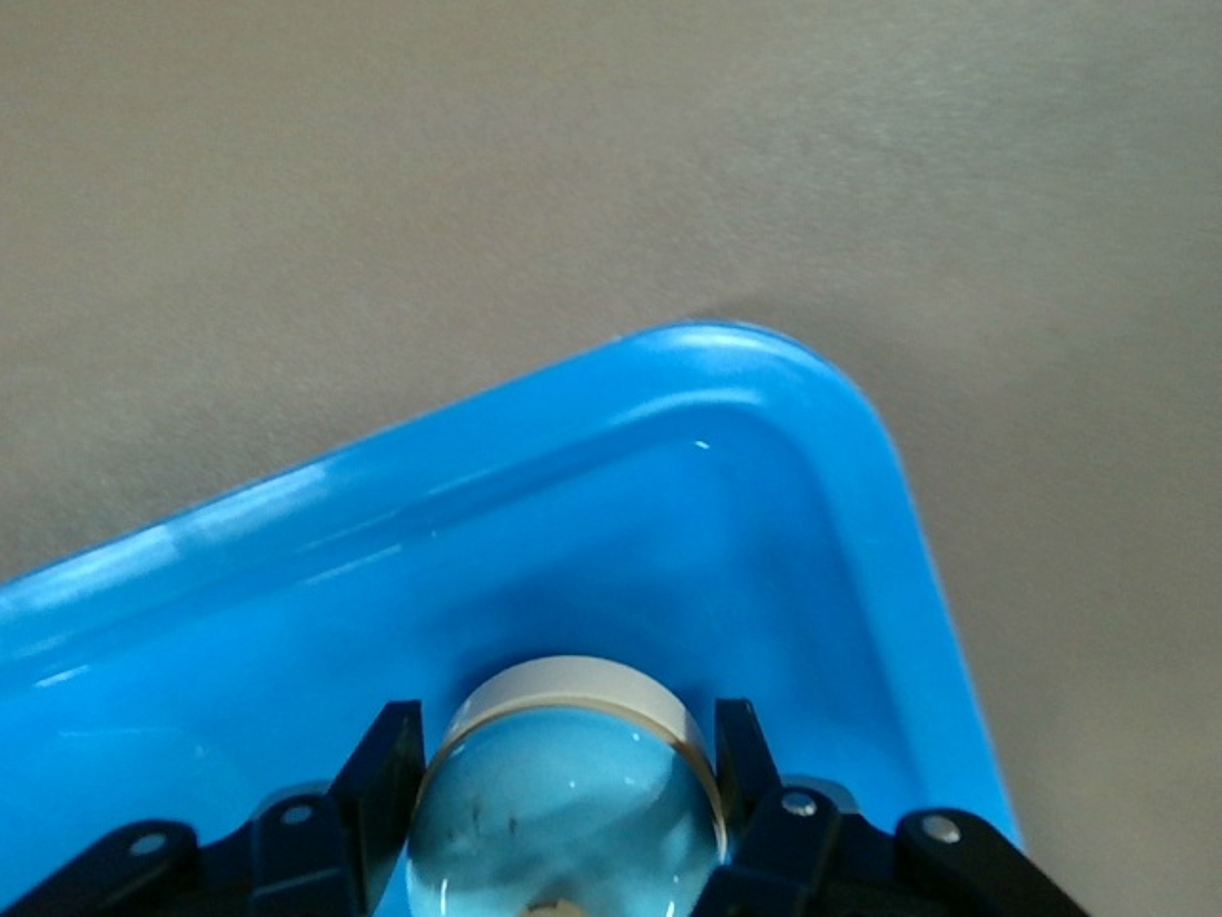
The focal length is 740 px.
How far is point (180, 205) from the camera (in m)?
0.151
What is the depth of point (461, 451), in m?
0.128
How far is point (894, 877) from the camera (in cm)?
10.2
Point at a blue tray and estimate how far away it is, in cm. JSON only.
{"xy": [764, 363], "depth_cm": 12.5}
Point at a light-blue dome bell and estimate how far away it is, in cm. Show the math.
Location: (566, 793)
Edges: (421, 786), (716, 786)
Size in pixels = 716 − 421 = 295 px
Physical size ≈ 5.3 cm
Depth = focal length × physical size / size in pixels = 740 × 5.3 / 295 = 13.3 cm
